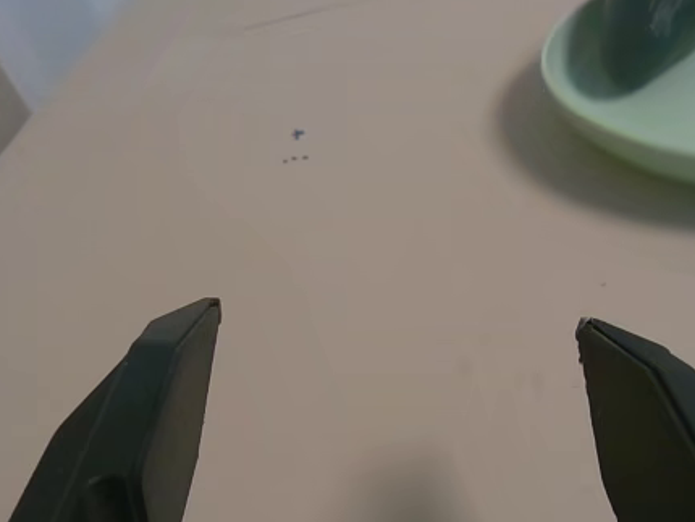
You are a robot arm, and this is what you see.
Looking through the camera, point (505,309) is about 0.20m away.
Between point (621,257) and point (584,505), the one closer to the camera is point (584,505).
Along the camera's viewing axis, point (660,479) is 0.09m out.
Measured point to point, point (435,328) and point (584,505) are 0.07m apart.
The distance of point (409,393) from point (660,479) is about 0.10m.
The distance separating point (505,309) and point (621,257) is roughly 0.04m.
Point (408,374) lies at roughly 0.19m from the camera.
